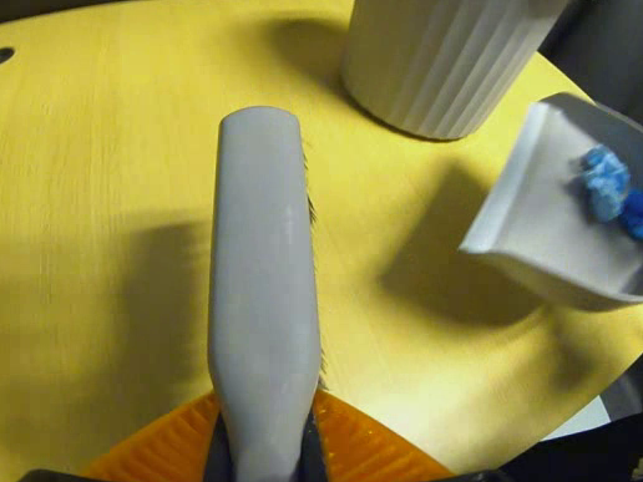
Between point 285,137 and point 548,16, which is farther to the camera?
point 548,16

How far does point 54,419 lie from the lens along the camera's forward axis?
0.585 feet

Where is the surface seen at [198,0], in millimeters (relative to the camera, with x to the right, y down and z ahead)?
(-175, -413, 479)

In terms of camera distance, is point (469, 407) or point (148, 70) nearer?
point (469, 407)

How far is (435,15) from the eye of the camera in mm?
261

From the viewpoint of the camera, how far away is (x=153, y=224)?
0.267 metres

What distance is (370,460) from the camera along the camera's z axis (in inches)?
3.81

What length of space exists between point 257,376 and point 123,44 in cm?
47.0

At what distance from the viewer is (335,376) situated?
0.241 meters

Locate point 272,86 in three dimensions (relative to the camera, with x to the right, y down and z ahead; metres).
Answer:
(-0.048, -0.183, 0.386)

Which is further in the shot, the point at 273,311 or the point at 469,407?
the point at 469,407

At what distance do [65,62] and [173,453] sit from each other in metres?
0.469

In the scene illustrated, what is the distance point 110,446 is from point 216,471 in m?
0.148

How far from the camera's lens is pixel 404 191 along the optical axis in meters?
0.344

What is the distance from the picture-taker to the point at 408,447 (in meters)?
0.103

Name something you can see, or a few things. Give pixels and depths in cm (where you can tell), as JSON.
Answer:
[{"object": "bin", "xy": [450, 36], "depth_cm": 27.4}, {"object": "raised dustpan", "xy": [568, 223]}, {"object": "small grey broom", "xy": [259, 254], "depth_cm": 12.8}]

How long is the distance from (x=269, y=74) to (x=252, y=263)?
34.8cm

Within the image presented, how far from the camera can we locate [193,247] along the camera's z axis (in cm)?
26.6
